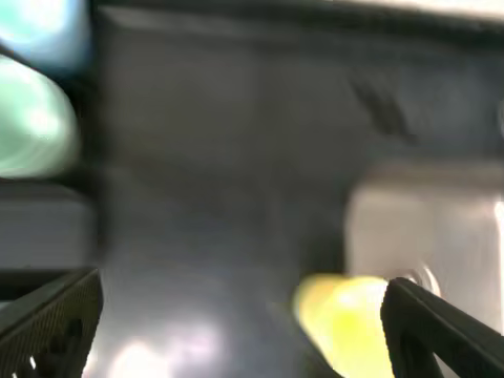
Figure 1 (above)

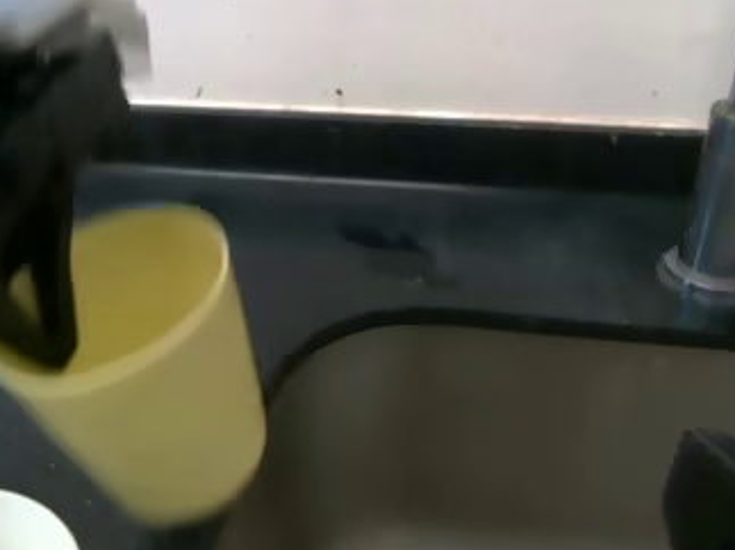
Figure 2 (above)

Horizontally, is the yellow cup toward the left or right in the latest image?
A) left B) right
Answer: A) left
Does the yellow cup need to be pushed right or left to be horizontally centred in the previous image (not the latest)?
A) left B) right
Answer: A) left
